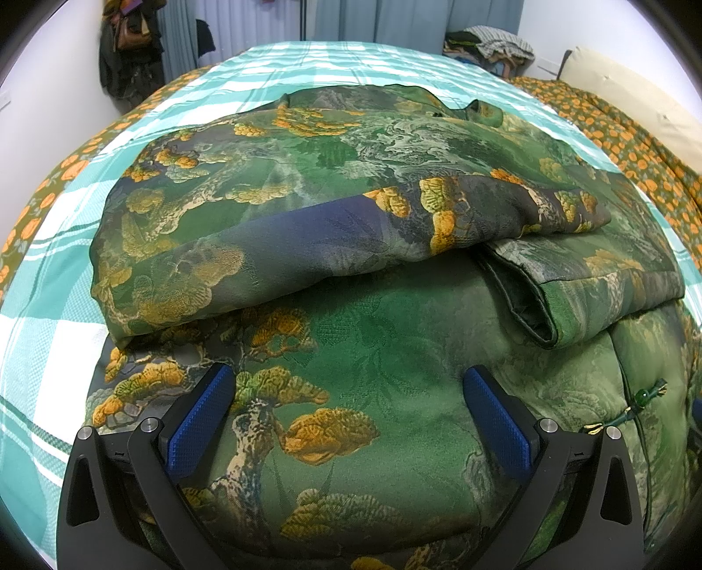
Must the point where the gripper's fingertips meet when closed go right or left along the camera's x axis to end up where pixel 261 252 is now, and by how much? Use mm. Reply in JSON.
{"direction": "left", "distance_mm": 29}

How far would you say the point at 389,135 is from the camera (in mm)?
142

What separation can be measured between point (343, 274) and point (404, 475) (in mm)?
69

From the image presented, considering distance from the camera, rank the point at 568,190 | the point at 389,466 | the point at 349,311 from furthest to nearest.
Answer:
1. the point at 568,190
2. the point at 349,311
3. the point at 389,466

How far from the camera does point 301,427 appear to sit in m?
0.074

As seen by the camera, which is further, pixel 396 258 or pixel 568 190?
pixel 568 190

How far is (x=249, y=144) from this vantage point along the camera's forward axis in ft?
0.455

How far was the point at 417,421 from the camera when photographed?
0.246ft

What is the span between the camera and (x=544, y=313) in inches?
3.28

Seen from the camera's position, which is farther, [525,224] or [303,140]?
[303,140]

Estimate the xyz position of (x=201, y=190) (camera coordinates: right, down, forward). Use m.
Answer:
(-0.069, -0.049, 0.109)

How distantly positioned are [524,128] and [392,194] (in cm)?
30.1

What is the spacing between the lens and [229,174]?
0.381ft

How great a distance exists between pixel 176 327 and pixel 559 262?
0.165 metres

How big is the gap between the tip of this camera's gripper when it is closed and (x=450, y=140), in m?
0.144

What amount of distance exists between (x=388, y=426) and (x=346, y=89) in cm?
29.6

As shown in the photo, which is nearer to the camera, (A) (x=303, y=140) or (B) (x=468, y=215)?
(B) (x=468, y=215)

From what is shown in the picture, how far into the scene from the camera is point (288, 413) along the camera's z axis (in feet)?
0.252

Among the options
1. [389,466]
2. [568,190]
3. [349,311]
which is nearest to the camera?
[389,466]

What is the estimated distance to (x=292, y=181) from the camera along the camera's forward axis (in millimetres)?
110

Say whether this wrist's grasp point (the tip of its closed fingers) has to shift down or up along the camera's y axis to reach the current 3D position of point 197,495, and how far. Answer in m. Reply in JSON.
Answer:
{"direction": "down", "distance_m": 0.030}

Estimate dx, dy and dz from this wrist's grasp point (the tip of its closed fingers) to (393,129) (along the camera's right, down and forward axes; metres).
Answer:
(0.029, -0.138, 0.017)

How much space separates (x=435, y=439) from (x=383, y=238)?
7.0 centimetres

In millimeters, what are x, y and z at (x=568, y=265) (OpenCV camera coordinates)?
(102, -13, 94)

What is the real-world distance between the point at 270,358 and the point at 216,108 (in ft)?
1.233

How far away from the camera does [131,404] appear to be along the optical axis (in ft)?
0.237

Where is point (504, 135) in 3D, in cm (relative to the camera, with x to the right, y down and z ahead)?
(12.1, -12.2, 15.8)
